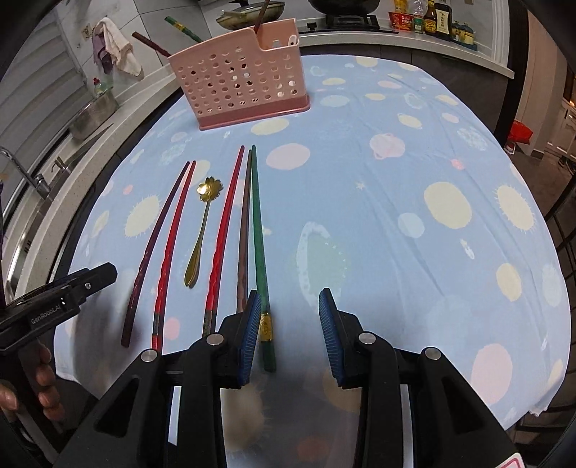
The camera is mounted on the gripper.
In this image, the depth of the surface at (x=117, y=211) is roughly 10.1 inches.
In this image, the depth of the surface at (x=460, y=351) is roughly 4.1 inches.
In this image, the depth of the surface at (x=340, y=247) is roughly 6.5 inches.
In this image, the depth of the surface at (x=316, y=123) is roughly 10.2 inches.
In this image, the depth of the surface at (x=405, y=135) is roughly 8.7 inches.
